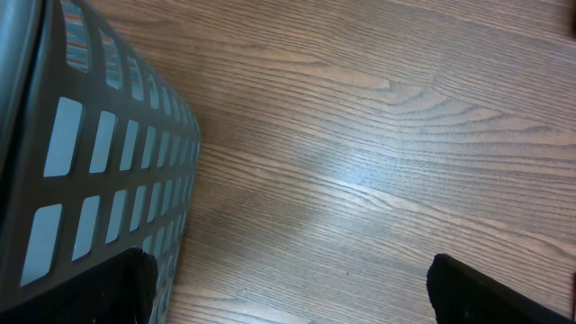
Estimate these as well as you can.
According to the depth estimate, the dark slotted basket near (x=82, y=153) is 110 millimetres from the camera.
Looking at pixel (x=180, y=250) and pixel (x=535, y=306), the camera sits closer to pixel (x=535, y=306).
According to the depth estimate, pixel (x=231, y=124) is 334 millimetres from the camera.
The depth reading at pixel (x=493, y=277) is 326 millimetres.
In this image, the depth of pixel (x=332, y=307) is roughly 330 millimetres.
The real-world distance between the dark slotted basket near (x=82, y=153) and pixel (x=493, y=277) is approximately 399 millimetres.
